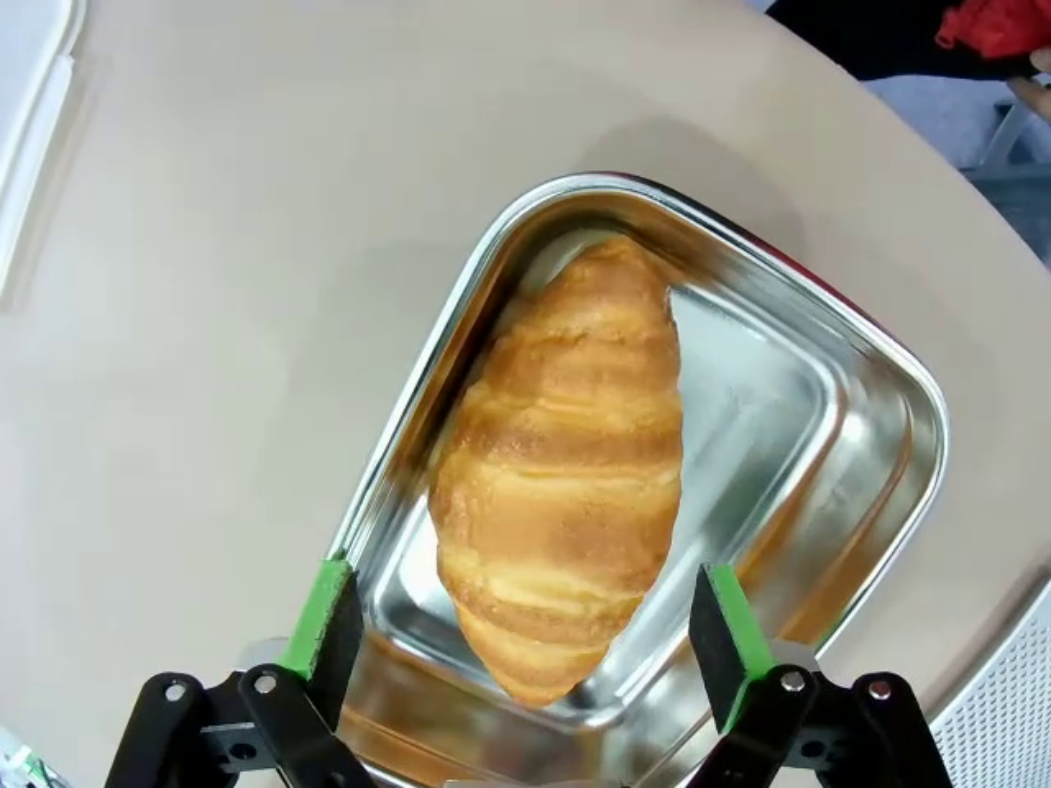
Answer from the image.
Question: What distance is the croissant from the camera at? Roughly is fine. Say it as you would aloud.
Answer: Six inches.

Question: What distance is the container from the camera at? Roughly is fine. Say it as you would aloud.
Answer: Six inches.

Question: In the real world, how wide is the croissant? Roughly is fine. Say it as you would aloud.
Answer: Three inches.

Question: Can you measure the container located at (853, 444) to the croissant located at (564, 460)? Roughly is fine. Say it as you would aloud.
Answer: Four inches.

